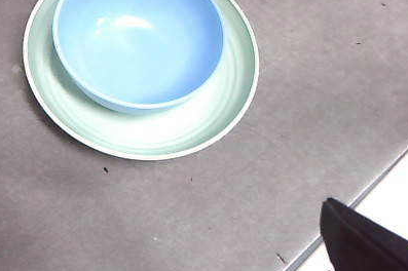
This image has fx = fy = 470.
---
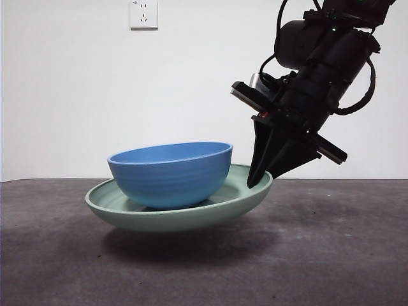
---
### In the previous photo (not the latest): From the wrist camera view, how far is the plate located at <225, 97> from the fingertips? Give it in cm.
32.8 centimetres

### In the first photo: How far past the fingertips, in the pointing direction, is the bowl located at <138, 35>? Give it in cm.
35.0 centimetres

